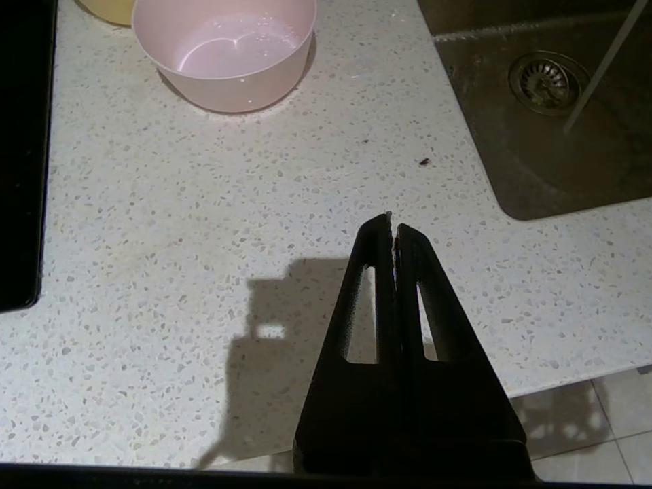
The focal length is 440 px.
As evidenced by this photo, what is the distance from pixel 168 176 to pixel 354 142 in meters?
0.129

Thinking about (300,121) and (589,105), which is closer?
(300,121)

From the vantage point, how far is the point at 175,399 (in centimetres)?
24.5

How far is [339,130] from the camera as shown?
12.31 inches

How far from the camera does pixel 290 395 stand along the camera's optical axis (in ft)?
0.796

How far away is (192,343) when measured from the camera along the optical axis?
0.843 feet

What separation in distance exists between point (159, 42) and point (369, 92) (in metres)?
0.155

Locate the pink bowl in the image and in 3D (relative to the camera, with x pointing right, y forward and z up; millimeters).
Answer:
(227,51), at (-76, 344, 149)

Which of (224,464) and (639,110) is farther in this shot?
(639,110)

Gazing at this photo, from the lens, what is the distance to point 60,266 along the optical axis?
28.1 cm

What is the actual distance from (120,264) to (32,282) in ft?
0.166

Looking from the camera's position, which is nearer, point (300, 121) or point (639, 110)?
point (300, 121)

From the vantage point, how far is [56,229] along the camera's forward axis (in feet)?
0.954

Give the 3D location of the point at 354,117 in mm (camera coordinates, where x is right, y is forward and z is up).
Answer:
(21, 317, 92)

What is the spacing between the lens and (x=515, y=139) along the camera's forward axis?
1.836 ft

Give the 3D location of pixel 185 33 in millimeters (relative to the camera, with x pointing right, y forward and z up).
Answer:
(-109, 348, 164)

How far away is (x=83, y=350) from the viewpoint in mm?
259

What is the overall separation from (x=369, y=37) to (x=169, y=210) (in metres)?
0.204
